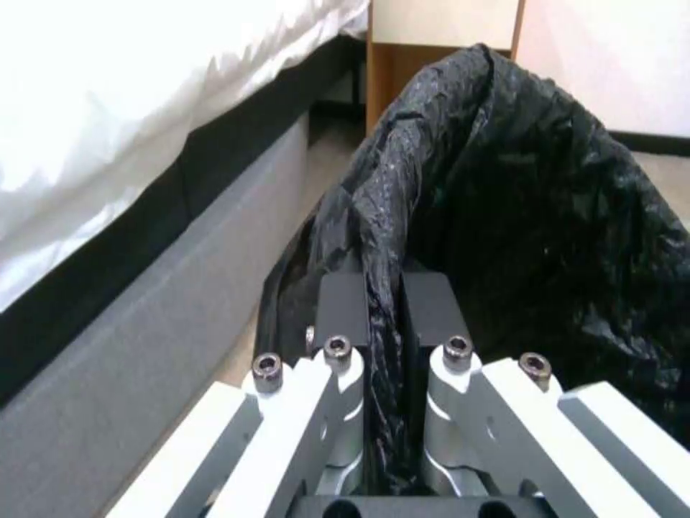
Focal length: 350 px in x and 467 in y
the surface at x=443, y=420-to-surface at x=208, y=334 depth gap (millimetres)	468
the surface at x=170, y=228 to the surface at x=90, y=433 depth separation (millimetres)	81
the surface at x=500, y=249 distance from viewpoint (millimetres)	204
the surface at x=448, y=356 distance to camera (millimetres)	94
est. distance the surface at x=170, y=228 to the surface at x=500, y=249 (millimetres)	434
